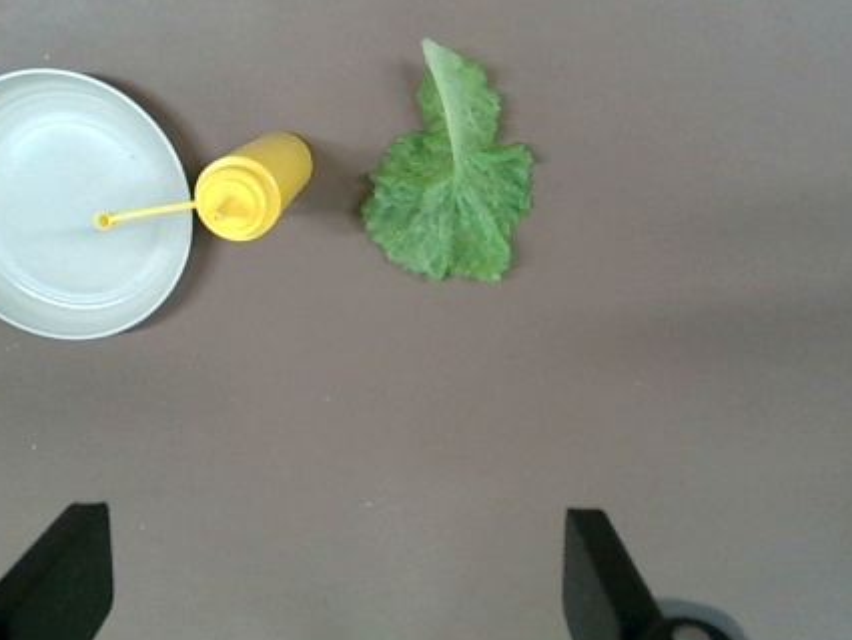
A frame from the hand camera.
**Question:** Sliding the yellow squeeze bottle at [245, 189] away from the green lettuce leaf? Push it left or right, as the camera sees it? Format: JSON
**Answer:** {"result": "left"}

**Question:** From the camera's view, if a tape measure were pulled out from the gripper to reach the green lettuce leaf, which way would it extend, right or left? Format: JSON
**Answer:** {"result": "right"}

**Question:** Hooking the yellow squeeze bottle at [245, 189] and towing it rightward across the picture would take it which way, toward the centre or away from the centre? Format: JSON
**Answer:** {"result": "toward the centre"}

